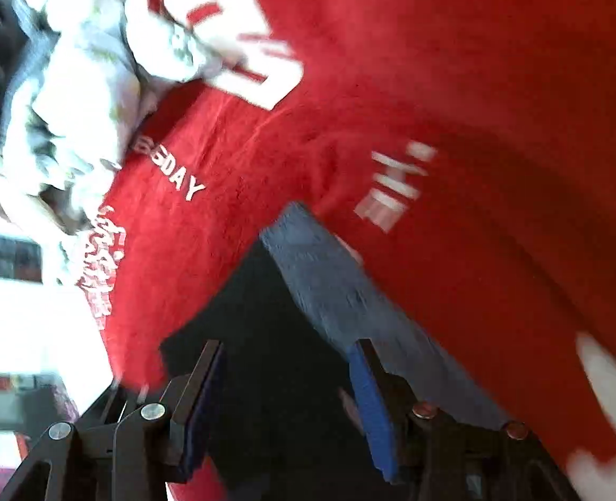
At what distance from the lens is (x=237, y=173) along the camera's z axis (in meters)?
0.295

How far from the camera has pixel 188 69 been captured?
0.291 metres

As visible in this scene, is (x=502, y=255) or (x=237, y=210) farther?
(x=237, y=210)

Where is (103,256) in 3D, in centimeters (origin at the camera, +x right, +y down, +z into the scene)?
(-29.4, 0.6, 40.5)

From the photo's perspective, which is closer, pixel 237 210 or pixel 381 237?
pixel 381 237

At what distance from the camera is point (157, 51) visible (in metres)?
0.274

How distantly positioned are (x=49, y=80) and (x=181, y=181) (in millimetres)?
216

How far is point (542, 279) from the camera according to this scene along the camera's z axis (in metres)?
0.137

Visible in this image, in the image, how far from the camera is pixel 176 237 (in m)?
0.318

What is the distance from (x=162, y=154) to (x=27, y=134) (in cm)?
19.1

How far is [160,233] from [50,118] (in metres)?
0.209

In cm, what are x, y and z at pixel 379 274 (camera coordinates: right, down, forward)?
(4.5, 1.5, 19.8)

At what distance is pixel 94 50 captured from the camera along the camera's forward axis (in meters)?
0.247

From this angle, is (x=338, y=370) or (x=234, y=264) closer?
(x=338, y=370)

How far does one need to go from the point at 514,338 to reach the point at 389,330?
0.232 feet

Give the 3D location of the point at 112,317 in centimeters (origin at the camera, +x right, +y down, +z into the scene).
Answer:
(-26.4, 8.9, 37.8)

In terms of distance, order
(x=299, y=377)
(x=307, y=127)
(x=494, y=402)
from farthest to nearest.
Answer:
(x=307, y=127) > (x=299, y=377) > (x=494, y=402)

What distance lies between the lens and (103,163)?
1.157 ft

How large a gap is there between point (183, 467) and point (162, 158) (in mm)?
373

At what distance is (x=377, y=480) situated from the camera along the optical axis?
0.141m

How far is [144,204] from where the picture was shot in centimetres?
36.2

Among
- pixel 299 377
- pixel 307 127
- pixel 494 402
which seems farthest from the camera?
pixel 307 127

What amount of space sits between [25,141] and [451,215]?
0.462m
